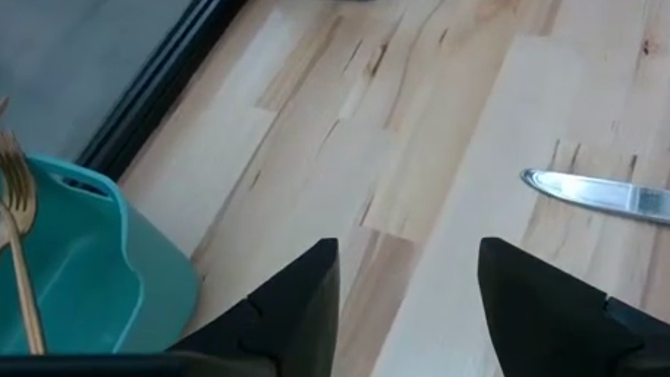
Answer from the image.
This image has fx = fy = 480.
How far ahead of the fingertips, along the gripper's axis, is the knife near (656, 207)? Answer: 10.1 cm.
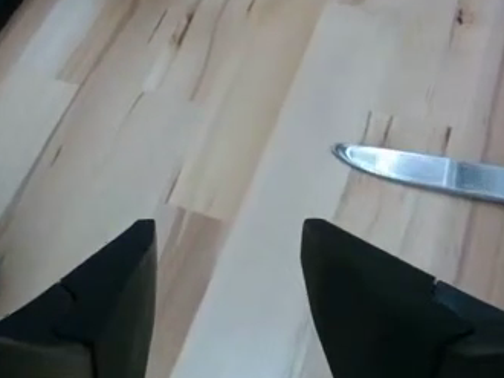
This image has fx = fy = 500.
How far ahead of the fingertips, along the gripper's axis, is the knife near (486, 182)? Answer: 10.1 cm.
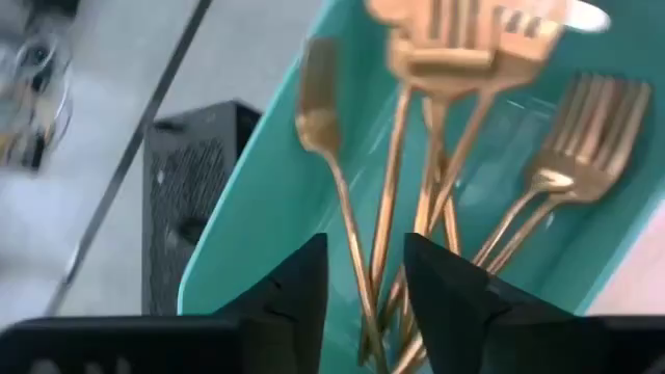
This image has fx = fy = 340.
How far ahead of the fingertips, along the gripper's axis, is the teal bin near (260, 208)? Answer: 5.8 cm.
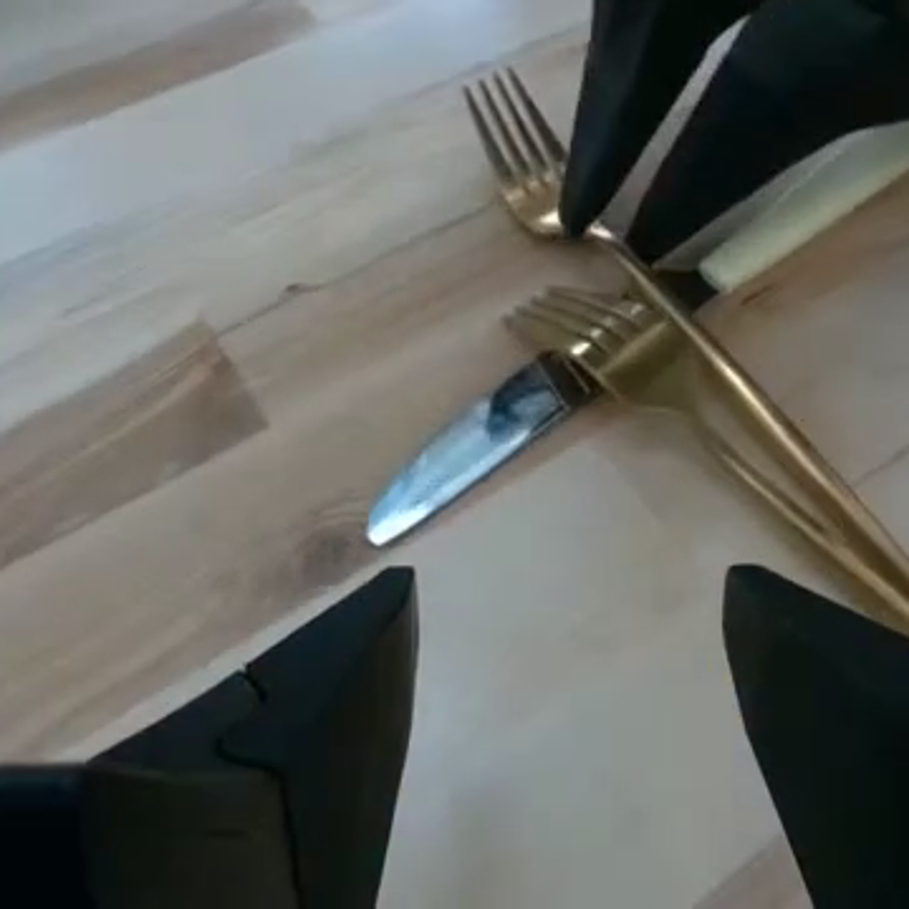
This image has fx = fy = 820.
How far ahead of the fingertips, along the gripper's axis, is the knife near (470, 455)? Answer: 8.3 cm.
